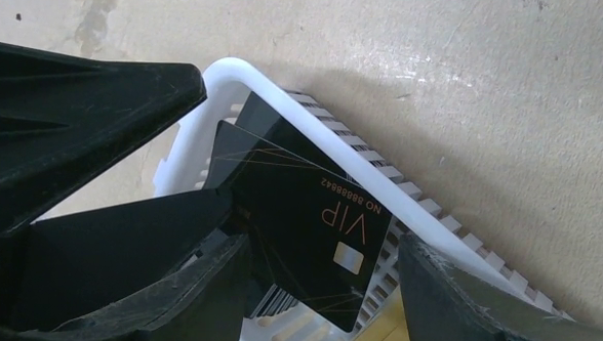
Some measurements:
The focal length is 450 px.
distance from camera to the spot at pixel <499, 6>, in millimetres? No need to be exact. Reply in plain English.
I'd say 146 mm.

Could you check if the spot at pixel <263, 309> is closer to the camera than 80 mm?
No

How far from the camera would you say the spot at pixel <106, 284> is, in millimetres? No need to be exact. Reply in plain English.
Its depth is about 163 mm.

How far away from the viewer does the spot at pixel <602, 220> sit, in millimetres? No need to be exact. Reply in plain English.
About 137 mm.

